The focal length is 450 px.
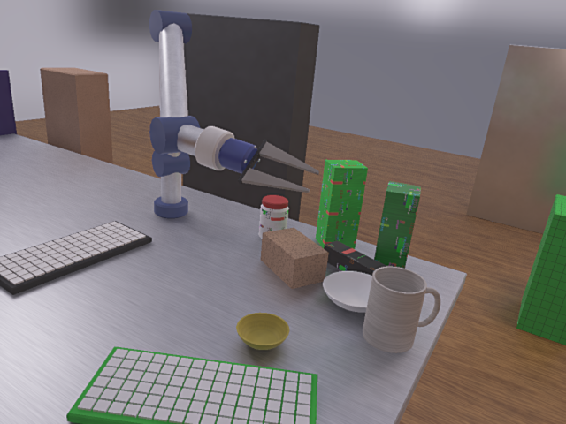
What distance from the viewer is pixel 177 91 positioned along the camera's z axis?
86.9 cm

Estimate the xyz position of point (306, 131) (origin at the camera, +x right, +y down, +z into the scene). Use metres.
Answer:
(0.113, -0.389, 2.161)

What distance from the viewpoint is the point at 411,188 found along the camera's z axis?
0.930 metres

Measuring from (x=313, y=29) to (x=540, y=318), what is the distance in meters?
1.550

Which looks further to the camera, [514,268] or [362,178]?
[514,268]

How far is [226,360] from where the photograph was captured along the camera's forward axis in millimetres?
671

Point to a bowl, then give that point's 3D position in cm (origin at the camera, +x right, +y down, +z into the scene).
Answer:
[263, 330], at (-3.3, 19.6, 74.0)

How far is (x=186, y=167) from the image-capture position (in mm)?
1127

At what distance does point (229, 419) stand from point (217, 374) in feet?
0.263

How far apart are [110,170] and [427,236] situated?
6.467 feet

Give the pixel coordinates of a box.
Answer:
(340,201)

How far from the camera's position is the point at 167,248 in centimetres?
99.0

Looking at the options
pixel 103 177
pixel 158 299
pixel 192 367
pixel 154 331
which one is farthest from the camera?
pixel 103 177

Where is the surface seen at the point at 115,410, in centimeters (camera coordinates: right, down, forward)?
(-20.4, 24.2, 54.8)

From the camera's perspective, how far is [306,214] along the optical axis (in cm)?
294.0

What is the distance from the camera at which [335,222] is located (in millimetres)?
1029

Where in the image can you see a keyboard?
(193,392)

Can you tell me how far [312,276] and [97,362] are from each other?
1.371 ft

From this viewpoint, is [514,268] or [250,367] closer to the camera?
[250,367]

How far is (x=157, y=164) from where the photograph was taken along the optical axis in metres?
1.108
